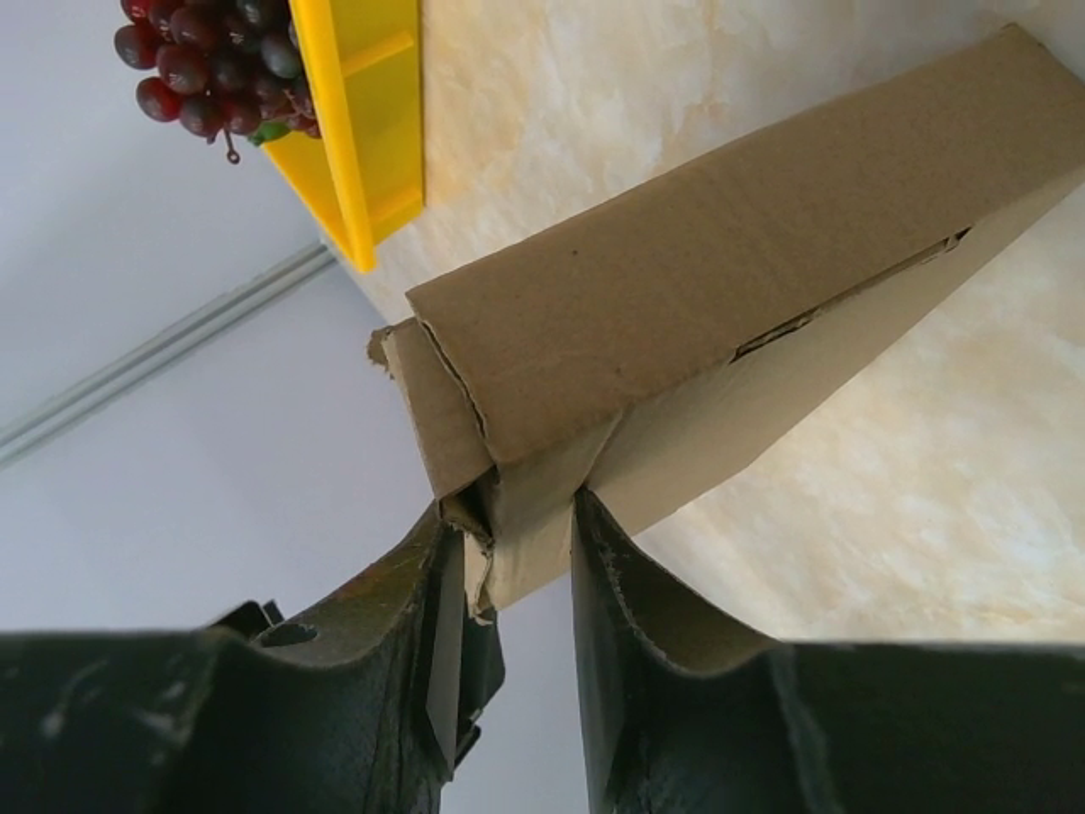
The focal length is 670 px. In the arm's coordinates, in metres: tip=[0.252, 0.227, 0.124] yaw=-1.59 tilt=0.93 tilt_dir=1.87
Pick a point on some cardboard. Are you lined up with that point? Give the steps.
Cardboard: pixel (628, 355)
Going straight down, the gripper lands at: (871, 246)
Error right in the picture: about 0.007 m, after correcting for the viewing angle (in raw pixels, the point is left of the landing spot)
Error up in the picture: about 0.060 m, after correcting for the viewing angle (in raw pixels, the point is below the landing spot)
Picture right, in the arm's axes = (cos(yaw), sin(yaw)) = (cos(-1.59), sin(-1.59)) = (-0.019, -1.000)
Picture up, in the arm's axes = (-sin(yaw), cos(yaw)) = (1.000, -0.019)
Move = error right * picture right + error up * picture up = 0.007 * (-0.019, -1.000) + 0.060 * (1.000, -0.019) = (0.060, -0.008) m
New position = tip + move = (0.252, 0.227) + (0.060, -0.008) = (0.312, 0.219) m
Length of the move = sqrt(0.060^2 + (-0.008)^2) = 0.061 m
Lined up (within 0.02 m)? 0.061 >= 0.02, so no
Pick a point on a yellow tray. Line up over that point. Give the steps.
Yellow tray: pixel (360, 178)
Going straight down, the gripper lands at: (871, 246)
Error right in the picture: about -0.231 m
Error up in the picture: about -0.123 m, after correcting for the viewing angle (in raw pixels, the point is above the landing spot)
Picture right, in the arm's axes = (cos(yaw), sin(yaw)) = (cos(-1.59), sin(-1.59)) = (-0.019, -1.000)
Picture up, in the arm's axes = (-sin(yaw), cos(yaw)) = (1.000, -0.019)
Move = error right * picture right + error up * picture up = -0.231 * (-0.019, -1.000) + (-0.123) * (1.000, -0.019) = (-0.119, 0.233) m
New position = tip + move = (0.252, 0.227) + (-0.119, 0.233) = (0.133, 0.460) m
Length of the move = sqrt((-0.119)^2 + 0.233^2) = 0.262 m
Lined up already (within 0.02 m)? 0.262 >= 0.02, so no
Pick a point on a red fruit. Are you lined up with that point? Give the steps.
Red fruit: pixel (156, 100)
Going straight down, the gripper lands at: (871, 246)
Error right in the picture: about -0.289 m
Error up in the picture: about -0.080 m, after correcting for the viewing angle (in raw pixels, the point is above the landing spot)
Picture right, in the arm's axes = (cos(yaw), sin(yaw)) = (cos(-1.59), sin(-1.59)) = (-0.019, -1.000)
Picture up, in the arm's axes = (-sin(yaw), cos(yaw)) = (1.000, -0.019)
Move = error right * picture right + error up * picture up = -0.289 * (-0.019, -1.000) + (-0.080) * (1.000, -0.019) = (-0.075, 0.291) m
New position = tip + move = (0.252, 0.227) + (-0.075, 0.291) = (0.177, 0.518) m
Length of the move = sqrt((-0.075)^2 + 0.291^2) = 0.301 m
Lined up (within 0.02 m)? 0.301 >= 0.02, so no
